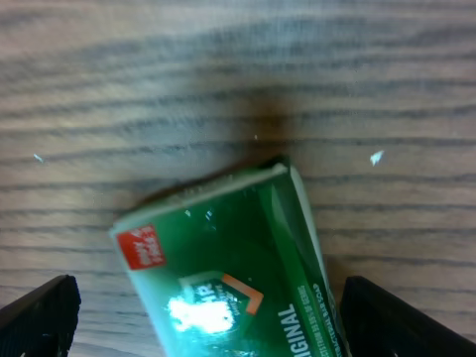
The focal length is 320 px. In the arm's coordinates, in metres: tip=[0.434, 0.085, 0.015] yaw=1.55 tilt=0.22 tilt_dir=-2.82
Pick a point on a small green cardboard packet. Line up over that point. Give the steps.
Small green cardboard packet: at (217, 249)
Going straight down, the gripper lands at: (204, 295)
Gap right in the picture ≈ 0.004 m
Gap up in the picture ≈ 0.018 m
Picture right, in the arm's axes = (cos(yaw), sin(yaw)) = (cos(1.55), sin(1.55)) = (0.021, 1.000)
Picture up, in the arm's axes = (-sin(yaw), cos(yaw)) = (-1.000, 0.021)
Move = gap right * picture right + gap up * picture up = 0.004 * (0.021, 1.000) + 0.018 * (-1.000, 0.021) = (-0.018, 0.004) m
Goal = tip + move = (0.434, 0.085) + (-0.018, 0.004) = (0.416, 0.089) m
Distance to move = sqrt((-0.018)^2 + 0.004^2) = 0.018 m
Lined up before the move (within 0.02 m)? 0.018 < 0.02, so yes
